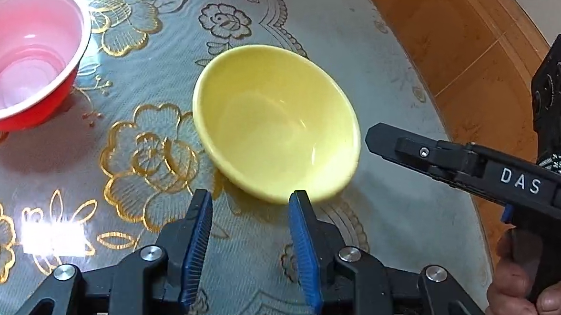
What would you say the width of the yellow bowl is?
118 millimetres.
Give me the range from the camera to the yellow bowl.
231 millimetres.
